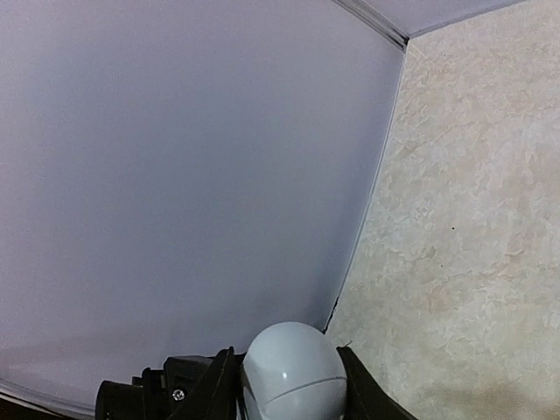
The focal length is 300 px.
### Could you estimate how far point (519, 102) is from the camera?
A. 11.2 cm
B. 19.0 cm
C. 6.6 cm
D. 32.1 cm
D. 32.1 cm

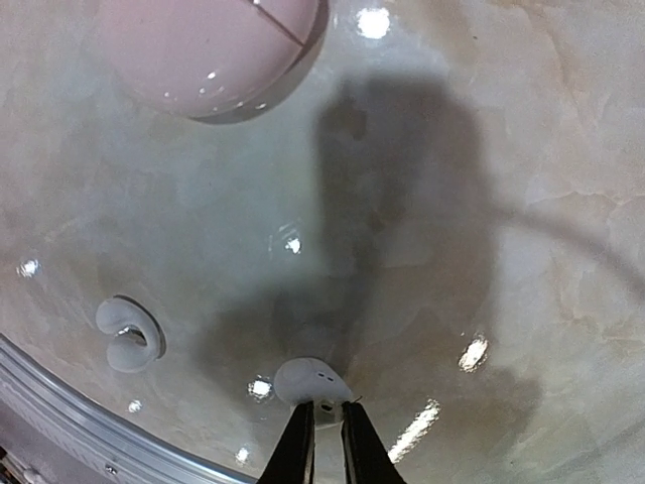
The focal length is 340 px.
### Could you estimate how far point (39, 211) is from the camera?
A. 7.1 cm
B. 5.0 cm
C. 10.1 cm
C. 10.1 cm

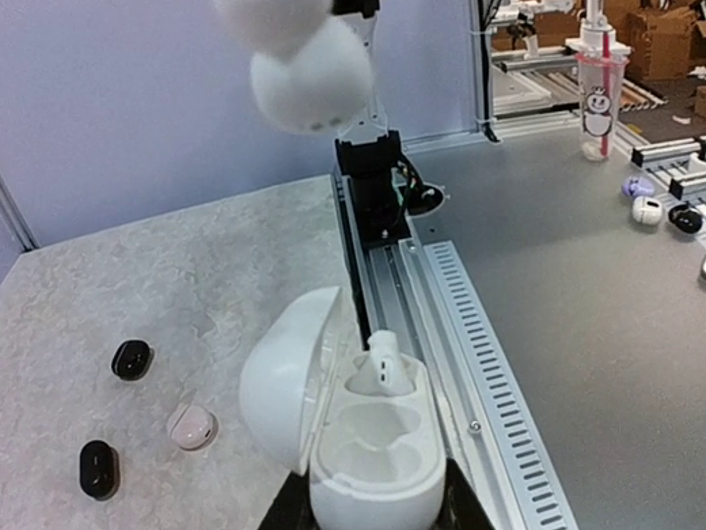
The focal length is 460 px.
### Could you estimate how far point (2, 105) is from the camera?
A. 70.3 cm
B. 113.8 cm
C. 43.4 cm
A. 70.3 cm

